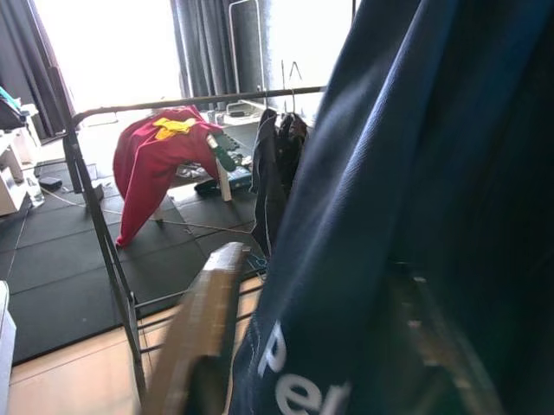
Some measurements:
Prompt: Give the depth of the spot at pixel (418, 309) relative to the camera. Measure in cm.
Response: Roughly 7.2 cm from the viewpoint.

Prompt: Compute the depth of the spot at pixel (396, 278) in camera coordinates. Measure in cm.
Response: Approximately 7.9 cm.

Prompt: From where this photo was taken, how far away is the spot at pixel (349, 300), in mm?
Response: 79 mm.

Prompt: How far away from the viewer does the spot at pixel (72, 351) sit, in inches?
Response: About 42.1 in.

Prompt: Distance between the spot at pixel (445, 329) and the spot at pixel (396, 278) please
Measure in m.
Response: Roughly 0.015 m in a straight line.

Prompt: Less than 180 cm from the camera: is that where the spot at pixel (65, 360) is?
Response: yep

